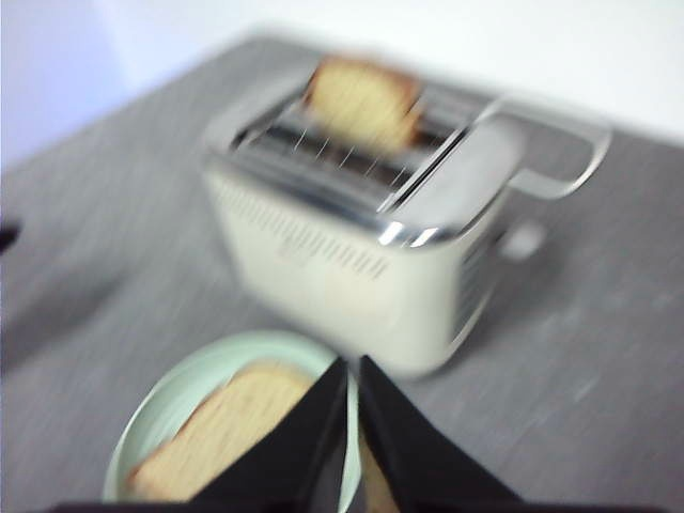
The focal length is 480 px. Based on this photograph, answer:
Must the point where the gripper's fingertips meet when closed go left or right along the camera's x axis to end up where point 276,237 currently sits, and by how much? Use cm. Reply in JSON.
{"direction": "left", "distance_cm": 6.1}

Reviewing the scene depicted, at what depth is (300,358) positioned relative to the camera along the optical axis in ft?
1.448

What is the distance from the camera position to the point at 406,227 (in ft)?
1.024

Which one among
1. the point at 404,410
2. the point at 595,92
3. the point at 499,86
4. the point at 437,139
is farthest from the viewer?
the point at 499,86

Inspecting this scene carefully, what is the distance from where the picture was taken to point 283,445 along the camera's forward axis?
0.080m

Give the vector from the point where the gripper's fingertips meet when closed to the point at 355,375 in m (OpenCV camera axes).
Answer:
(0.003, 0.081, 0.319)

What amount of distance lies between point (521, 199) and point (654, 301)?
18.7 cm

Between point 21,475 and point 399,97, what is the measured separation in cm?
43.8

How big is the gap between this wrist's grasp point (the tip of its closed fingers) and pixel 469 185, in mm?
236

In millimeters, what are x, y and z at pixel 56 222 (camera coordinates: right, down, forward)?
(-381, -42, 627)

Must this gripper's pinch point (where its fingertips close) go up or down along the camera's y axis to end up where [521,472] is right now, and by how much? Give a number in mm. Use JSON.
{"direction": "down", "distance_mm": 139}

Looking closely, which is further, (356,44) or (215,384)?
(356,44)

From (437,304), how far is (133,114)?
673 millimetres

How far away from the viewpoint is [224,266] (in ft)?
1.806

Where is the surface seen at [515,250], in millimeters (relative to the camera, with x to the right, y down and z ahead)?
(128, -3, 374)

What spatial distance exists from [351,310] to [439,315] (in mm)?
73

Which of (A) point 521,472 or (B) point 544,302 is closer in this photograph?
(A) point 521,472

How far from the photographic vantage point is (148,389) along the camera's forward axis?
451 mm

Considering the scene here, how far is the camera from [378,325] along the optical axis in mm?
385

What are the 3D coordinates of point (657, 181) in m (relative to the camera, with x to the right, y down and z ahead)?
(0.377, -0.091, 0.595)

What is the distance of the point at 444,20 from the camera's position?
0.734m

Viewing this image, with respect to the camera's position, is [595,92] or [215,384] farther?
[595,92]

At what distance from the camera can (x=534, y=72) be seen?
0.699 m

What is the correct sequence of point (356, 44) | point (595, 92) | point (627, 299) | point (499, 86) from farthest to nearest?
point (356, 44) > point (499, 86) > point (595, 92) > point (627, 299)

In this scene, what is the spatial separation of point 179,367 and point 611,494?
381 millimetres

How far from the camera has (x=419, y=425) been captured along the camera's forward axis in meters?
0.086

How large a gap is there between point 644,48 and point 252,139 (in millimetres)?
514
